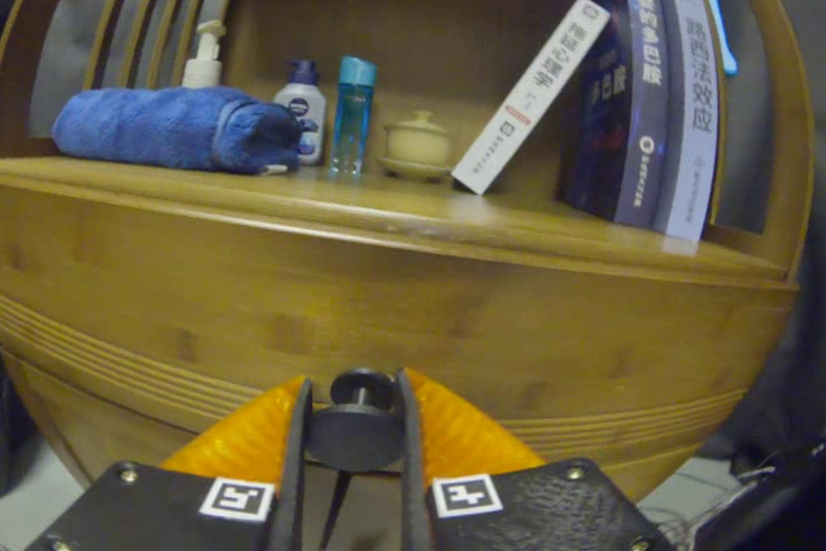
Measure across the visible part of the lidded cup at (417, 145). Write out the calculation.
Physical span ≈ 6.6 cm
Edge pixels: (385, 142), (451, 149)
Apparent span = sqrt((451 - 385)^2 + (149 - 142)^2) = 66 px
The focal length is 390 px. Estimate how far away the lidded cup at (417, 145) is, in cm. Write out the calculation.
Depth = focal length * physical span / apparent span = 390 * 6.6 / 66 = 39.0 cm
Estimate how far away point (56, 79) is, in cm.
43.5
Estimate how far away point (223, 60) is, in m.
0.47
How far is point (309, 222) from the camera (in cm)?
15.5
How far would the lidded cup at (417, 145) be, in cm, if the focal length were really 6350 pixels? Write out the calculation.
Depth = focal length * physical span / apparent span = 6350 * 6.6 / 66 = 635.0 cm
